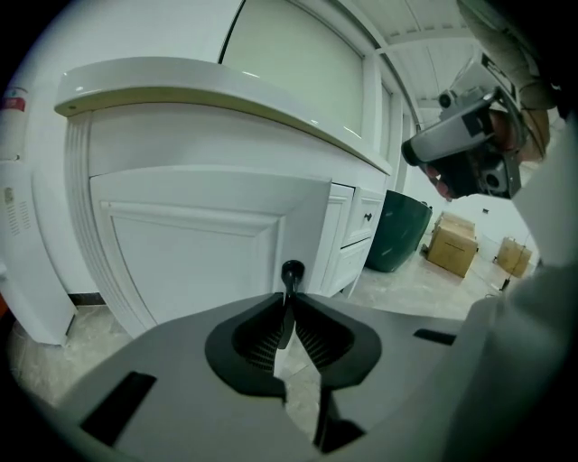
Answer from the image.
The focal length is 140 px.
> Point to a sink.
I don't see the sink anywhere in the frame.
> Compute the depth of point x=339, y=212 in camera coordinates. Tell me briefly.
About 397 mm.
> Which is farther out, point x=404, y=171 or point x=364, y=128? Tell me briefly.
That's point x=404, y=171.
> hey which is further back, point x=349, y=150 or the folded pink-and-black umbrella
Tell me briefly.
This photo doesn't show any folded pink-and-black umbrella.
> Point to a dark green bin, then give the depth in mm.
x=396, y=230, 784 mm
